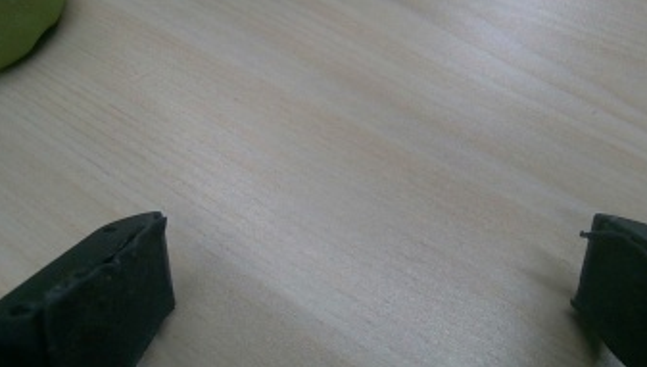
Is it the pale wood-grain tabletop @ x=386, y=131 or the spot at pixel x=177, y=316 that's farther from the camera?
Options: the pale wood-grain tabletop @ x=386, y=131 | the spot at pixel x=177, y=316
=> the pale wood-grain tabletop @ x=386, y=131
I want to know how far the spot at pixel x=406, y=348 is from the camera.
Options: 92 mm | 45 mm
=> 92 mm
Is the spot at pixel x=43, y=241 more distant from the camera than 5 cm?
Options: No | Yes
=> Yes
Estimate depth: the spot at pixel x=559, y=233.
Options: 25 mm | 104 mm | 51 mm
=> 104 mm
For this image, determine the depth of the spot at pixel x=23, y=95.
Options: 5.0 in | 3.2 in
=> 5.0 in
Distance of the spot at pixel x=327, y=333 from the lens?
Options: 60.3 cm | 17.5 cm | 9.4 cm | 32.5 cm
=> 9.4 cm
